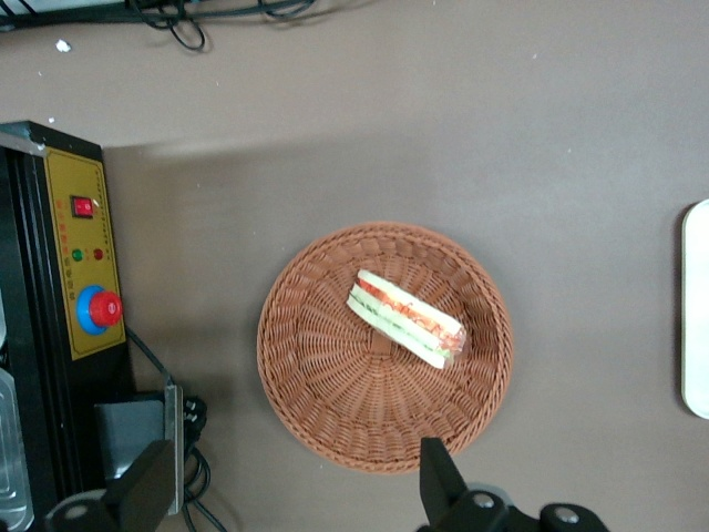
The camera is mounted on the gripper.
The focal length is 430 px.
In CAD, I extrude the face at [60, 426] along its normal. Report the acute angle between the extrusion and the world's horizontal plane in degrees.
14
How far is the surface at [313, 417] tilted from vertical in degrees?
34
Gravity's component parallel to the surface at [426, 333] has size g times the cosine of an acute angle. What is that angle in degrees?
49
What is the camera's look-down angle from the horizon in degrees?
85
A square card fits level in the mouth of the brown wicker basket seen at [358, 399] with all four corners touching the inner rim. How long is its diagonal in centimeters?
27
